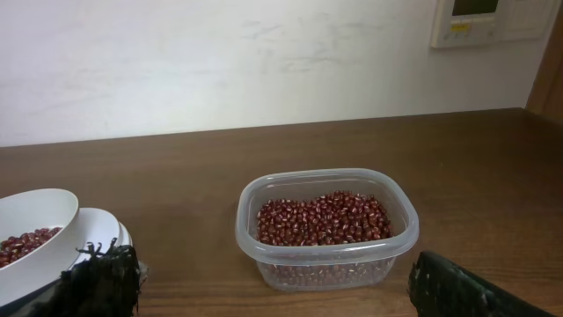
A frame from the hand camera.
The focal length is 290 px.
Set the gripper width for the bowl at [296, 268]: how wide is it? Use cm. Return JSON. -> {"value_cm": 15.6}
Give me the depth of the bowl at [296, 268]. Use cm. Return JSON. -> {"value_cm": 24.2}
